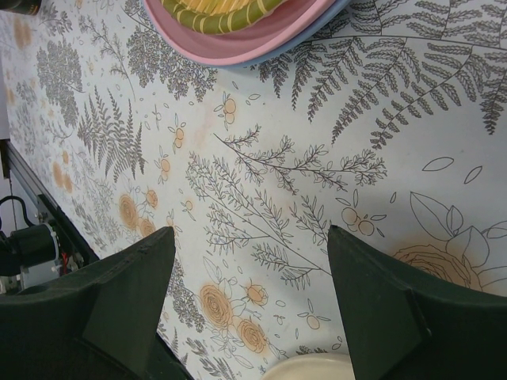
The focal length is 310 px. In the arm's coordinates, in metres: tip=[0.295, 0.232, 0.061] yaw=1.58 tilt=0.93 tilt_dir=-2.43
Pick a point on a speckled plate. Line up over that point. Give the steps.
Speckled plate: pixel (207, 16)
Going straight down, the gripper lands at: (304, 213)
Offset right in the image ≈ -0.039 m
Offset up in the image ≈ 0.106 m
Image right, in the arm's axes = (cos(yaw), sin(yaw)) = (cos(1.58), sin(1.58)) = (-0.009, 1.000)
Image up, in the arm's axes = (-sin(yaw), cos(yaw)) = (-1.000, -0.009)
Move = offset right · image right + offset up · image up = -0.039 · (-0.009, 1.000) + 0.106 · (-1.000, -0.009) = (-0.106, -0.040) m
New position = tip + move = (0.295, 0.232) + (-0.106, -0.040) = (0.189, 0.192) m
Length of the move = √((-0.106)² + (-0.040)²) = 0.113 m
Already lined up (within 0.02 m)? 0.113 ≥ 0.02, so no
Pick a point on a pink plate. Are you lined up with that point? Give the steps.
Pink plate: pixel (243, 45)
Going straight down, the gripper lands at: (304, 213)
Offset right in the image ≈ -0.015 m
Offset up in the image ≈ 0.089 m
Image right, in the arm's axes = (cos(yaw), sin(yaw)) = (cos(1.58), sin(1.58)) = (-0.009, 1.000)
Image up, in the arm's axes = (-sin(yaw), cos(yaw)) = (-1.000, -0.009)
Move = offset right · image right + offset up · image up = -0.015 · (-0.009, 1.000) + 0.089 · (-1.000, -0.009) = (-0.089, -0.016) m
New position = tip + move = (0.295, 0.232) + (-0.089, -0.016) = (0.206, 0.216) m
Length of the move = √((-0.089)² + (-0.016)²) = 0.090 m
Lined up (within 0.02 m)? 0.090 ≥ 0.02, so no
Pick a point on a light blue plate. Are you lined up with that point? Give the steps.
Light blue plate: pixel (257, 59)
Going straight down, the gripper lands at: (304, 213)
Offset right in the image ≈ -0.005 m
Offset up in the image ≈ 0.081 m
Image right, in the arm's axes = (cos(yaw), sin(yaw)) = (cos(1.58), sin(1.58)) = (-0.009, 1.000)
Image up, in the arm's axes = (-sin(yaw), cos(yaw)) = (-1.000, -0.009)
Move = offset right · image right + offset up · image up = -0.005 · (-0.009, 1.000) + 0.081 · (-1.000, -0.009) = (-0.081, -0.006) m
New position = tip + move = (0.295, 0.232) + (-0.081, -0.006) = (0.214, 0.226) m
Length of the move = √((-0.081)² + (-0.006)²) = 0.081 m
Lined up (within 0.02 m)? 0.081 ≥ 0.02, so no
